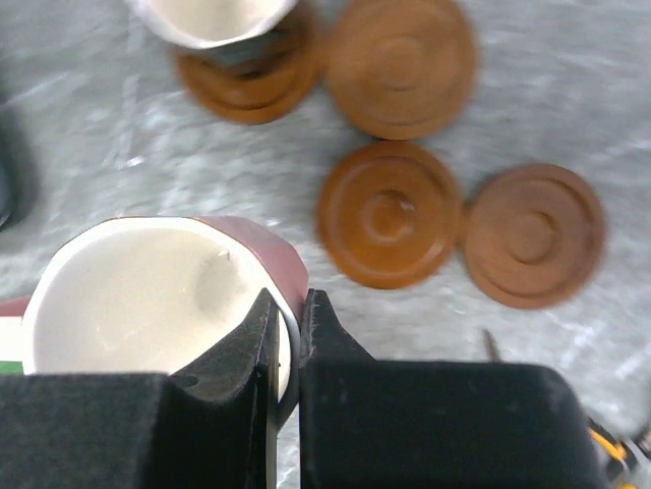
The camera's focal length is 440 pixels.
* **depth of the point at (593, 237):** 0.333 m
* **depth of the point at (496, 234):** 0.333 m
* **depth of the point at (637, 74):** 0.328 m
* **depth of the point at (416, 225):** 0.330 m
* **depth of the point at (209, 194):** 0.330 m
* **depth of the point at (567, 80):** 0.328 m
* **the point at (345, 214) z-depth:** 0.327 m
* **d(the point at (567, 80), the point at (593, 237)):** 0.118 m
